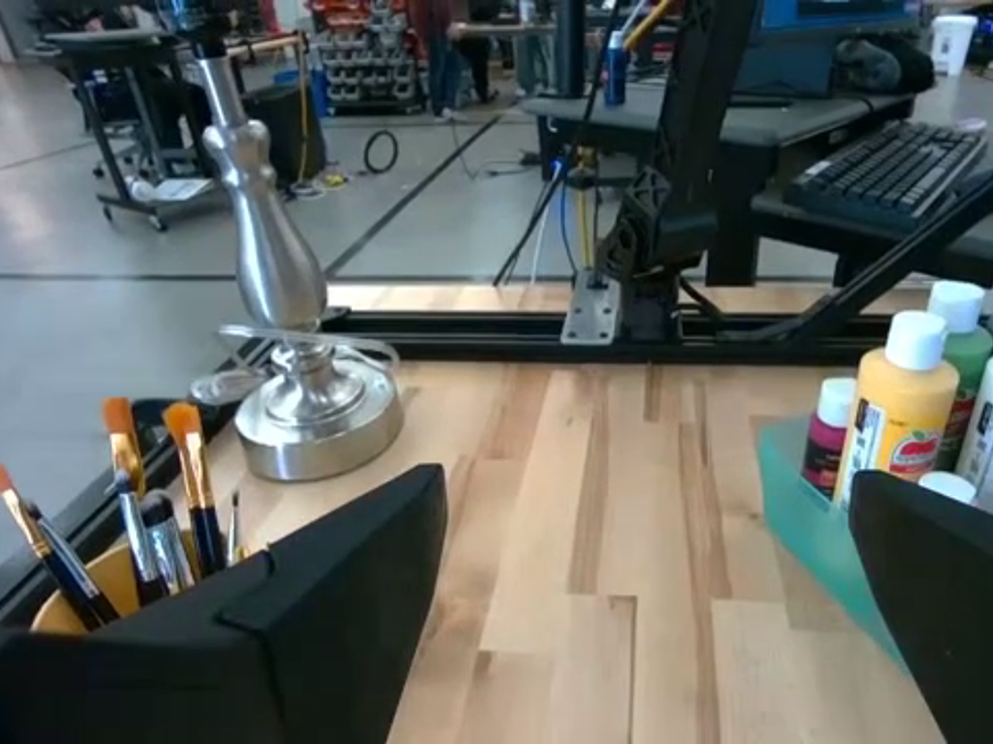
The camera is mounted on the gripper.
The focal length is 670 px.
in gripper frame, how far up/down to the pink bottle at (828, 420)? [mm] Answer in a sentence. It's 110 mm down.
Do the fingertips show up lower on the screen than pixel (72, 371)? Yes.
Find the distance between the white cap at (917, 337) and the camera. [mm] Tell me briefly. Roughly 339 mm.
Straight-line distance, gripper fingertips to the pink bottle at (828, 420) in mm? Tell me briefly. 333 mm away.
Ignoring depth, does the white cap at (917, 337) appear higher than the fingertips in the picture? Yes.
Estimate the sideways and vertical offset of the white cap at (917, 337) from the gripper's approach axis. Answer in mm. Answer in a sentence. The gripper should go 156 mm right and 41 mm down.
